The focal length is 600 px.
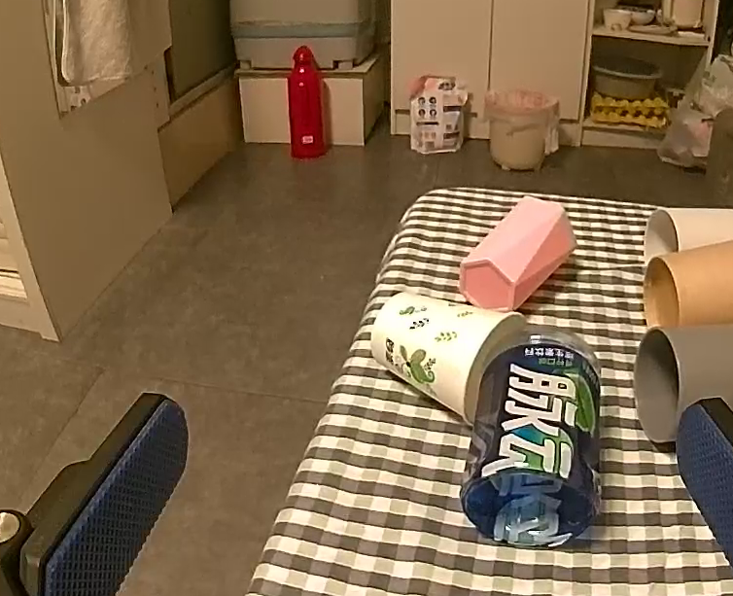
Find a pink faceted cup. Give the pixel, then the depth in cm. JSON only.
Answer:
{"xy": [518, 250], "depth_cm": 43.5}

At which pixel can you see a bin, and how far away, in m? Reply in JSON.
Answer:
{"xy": [522, 138], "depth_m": 1.812}

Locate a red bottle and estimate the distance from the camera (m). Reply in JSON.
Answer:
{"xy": [302, 100], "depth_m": 1.947}

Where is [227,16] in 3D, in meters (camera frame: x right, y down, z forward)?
(-0.525, -1.002, 1.960)

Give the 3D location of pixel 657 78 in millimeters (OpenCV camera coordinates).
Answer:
(1091, -815, 1950)

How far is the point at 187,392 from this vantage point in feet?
3.665

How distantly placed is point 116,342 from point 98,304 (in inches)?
6.80

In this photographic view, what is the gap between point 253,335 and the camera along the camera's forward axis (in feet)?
4.117

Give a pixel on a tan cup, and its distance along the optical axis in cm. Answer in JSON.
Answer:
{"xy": [713, 279], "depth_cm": 35.5}

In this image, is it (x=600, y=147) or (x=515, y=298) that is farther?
(x=600, y=147)

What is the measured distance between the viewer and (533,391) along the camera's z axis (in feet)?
0.957

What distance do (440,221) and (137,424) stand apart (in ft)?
1.644

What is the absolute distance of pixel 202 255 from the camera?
1531 millimetres

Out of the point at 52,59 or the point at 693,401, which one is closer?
the point at 693,401

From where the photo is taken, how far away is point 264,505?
0.906m

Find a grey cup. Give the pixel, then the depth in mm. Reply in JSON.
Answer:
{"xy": [725, 378], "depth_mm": 293}

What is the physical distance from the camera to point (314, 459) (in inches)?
13.48

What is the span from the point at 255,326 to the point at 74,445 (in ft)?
1.544

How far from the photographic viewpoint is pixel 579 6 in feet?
5.823

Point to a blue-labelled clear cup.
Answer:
[535,440]

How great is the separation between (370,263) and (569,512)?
122.9cm

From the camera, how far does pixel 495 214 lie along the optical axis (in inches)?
23.08

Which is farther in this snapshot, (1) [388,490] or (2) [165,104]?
(2) [165,104]
